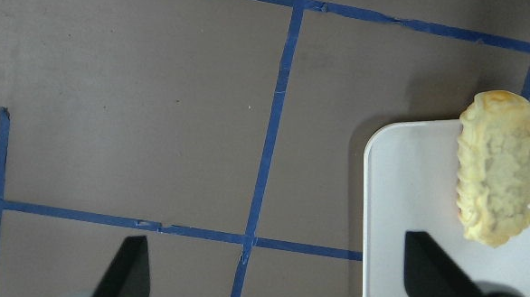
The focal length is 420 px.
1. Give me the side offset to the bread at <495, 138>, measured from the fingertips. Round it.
20 cm right.
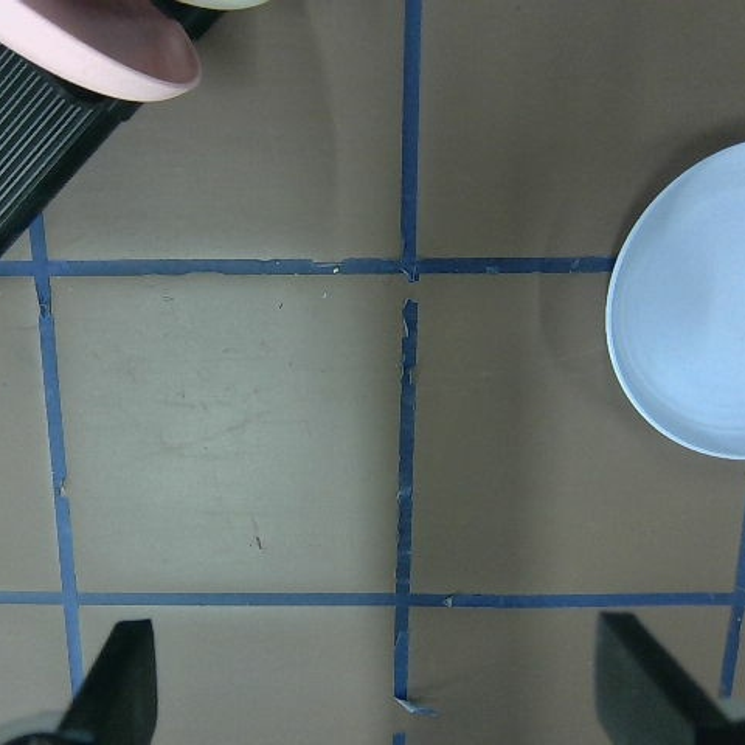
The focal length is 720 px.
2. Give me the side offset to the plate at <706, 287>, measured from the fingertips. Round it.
24 cm right.
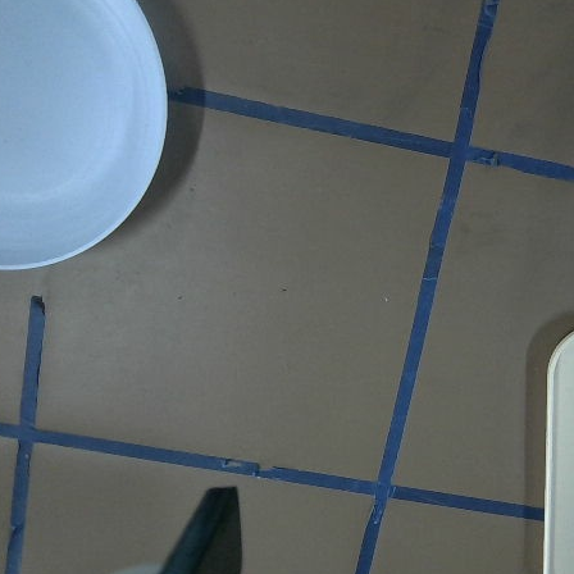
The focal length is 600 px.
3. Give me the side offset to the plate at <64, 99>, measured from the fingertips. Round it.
20 cm left.
